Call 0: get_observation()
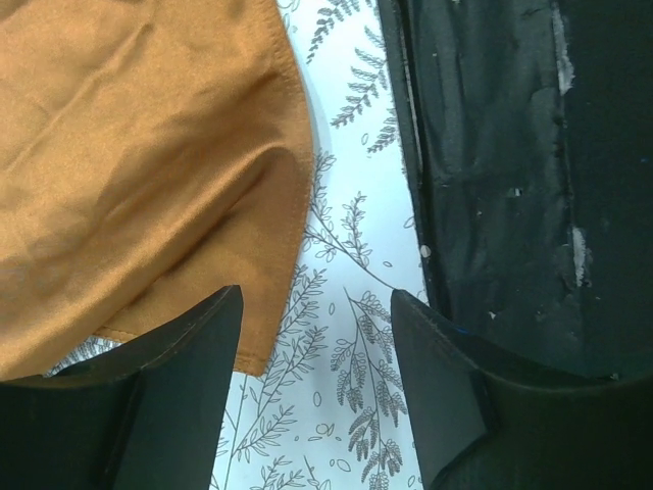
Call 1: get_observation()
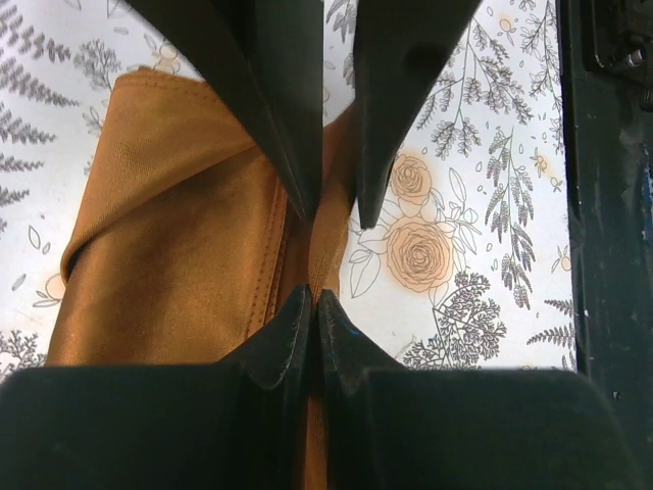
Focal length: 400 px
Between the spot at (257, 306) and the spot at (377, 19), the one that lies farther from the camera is the spot at (257, 306).
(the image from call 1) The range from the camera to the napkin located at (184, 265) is seventeen centimetres.
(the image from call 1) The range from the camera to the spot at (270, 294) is seventeen centimetres.
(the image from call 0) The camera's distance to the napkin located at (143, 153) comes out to eighteen centimetres.
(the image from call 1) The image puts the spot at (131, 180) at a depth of sixteen centimetres.
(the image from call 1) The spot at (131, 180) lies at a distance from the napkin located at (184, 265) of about four centimetres.
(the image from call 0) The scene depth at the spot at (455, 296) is nineteen centimetres.
